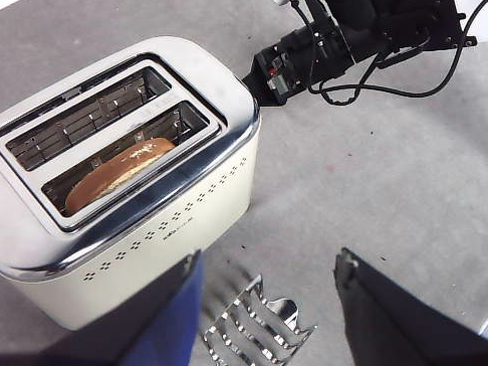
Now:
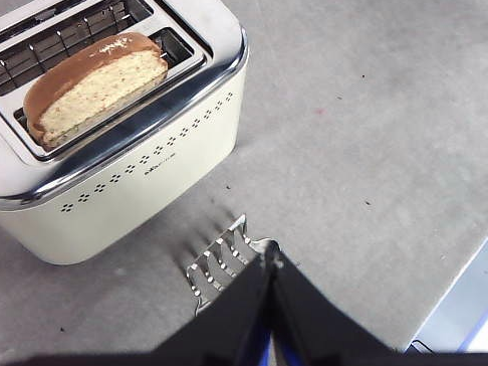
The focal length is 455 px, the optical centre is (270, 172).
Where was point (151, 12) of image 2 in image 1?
[169, 87]
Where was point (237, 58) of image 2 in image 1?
[250, 126]
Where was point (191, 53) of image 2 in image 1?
[207, 123]
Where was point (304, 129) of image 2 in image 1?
[317, 186]
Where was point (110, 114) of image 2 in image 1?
[131, 185]
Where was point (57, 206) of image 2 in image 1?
[80, 275]
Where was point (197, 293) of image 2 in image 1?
[215, 357]
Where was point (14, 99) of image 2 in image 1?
[42, 172]
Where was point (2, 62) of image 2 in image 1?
[30, 138]
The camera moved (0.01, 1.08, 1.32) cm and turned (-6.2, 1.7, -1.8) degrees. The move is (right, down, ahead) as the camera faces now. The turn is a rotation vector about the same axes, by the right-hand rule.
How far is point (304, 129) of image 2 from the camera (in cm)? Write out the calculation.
Same point in image 1: (317, 186)
Lens distortion: small
Without the rotation = (317, 186) rotated by (6.2, -1.7, 1.8) degrees = (304, 138)
Parallax in y = 138 − 129 = 9 px, too small to triangulate
Depth ≈ 57.7 cm
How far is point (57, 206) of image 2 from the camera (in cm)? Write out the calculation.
Same point in image 1: (80, 275)
Lens distortion: small
Without the rotation = (80, 275) rotated by (6.2, -1.7, 1.8) degrees = (65, 219)
Parallax in y = 219 − 206 = 13 px
Pixels from centre = 219 − 172 = 47 px
Depth = (focal length × move down − pixels from centre × move ahead) / parallax = (455 × 1.08 − 47 × 1.32) / 13 = (491.4 − 62.04) / 13 = 429.36 / 13 = 33.0 cm
